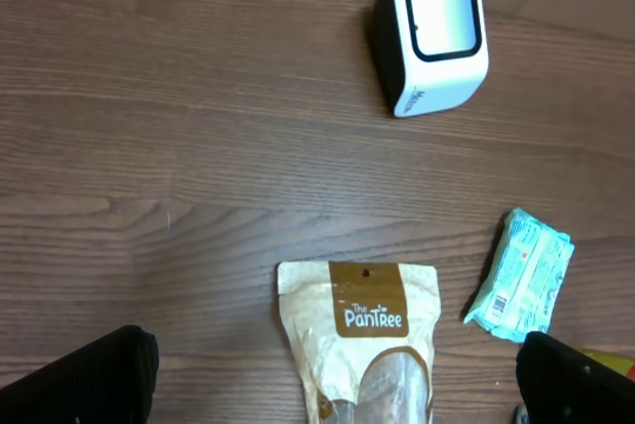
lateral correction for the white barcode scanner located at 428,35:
right: 8.2 cm
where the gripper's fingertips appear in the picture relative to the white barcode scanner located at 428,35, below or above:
below
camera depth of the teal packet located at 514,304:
35.9 cm
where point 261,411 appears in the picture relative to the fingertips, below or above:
below
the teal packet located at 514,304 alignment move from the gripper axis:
right: 17.1 cm; down: 16.3 cm
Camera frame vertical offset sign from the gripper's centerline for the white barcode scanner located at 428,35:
up
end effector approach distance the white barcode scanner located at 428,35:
29.5 cm
